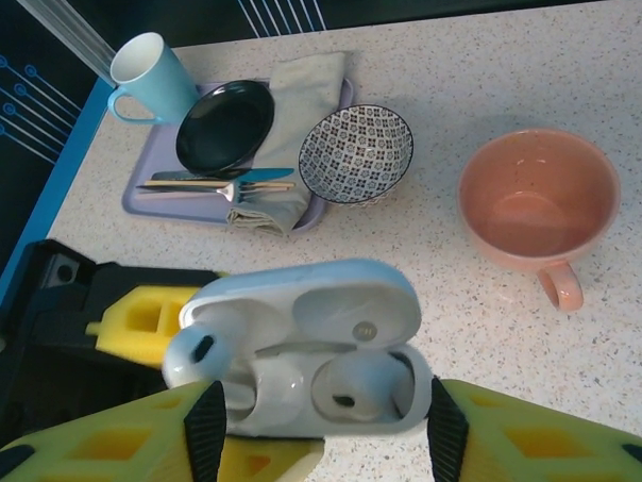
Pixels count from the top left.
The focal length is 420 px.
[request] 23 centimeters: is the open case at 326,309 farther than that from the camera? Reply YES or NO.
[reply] NO
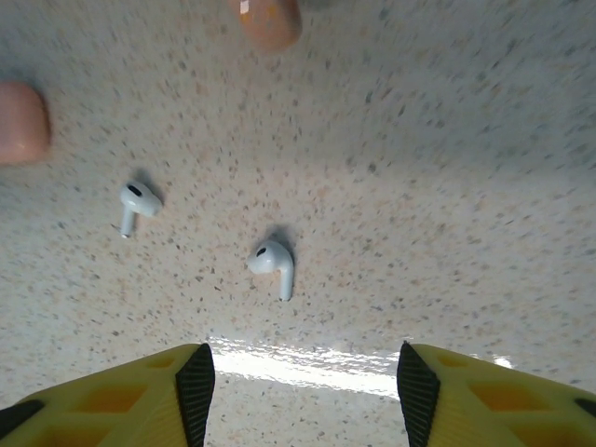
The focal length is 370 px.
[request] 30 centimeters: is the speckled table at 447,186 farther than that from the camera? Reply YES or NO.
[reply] NO
